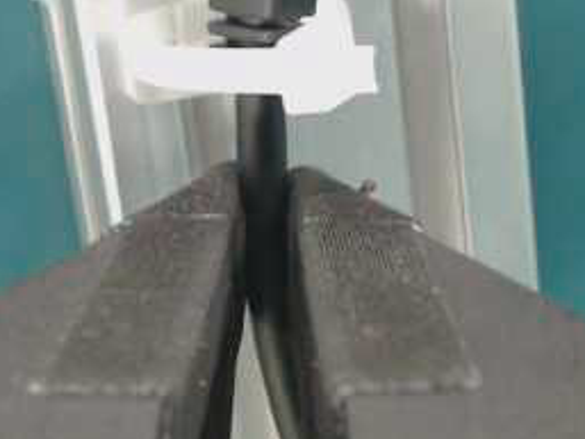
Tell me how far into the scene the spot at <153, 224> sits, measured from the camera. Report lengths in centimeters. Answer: around 13.2cm
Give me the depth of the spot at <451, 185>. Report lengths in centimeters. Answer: around 20.9cm
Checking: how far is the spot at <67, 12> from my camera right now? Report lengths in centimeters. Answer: around 19.1cm
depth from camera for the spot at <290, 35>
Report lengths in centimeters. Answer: around 13.6cm
